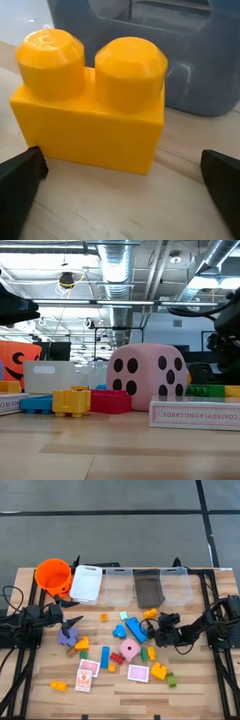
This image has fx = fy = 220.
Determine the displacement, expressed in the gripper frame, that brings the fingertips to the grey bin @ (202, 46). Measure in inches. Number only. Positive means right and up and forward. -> [1.5, 2.1, 0.5]
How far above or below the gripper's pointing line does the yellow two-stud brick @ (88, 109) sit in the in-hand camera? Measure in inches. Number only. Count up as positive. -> 1.2
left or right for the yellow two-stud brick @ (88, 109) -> left
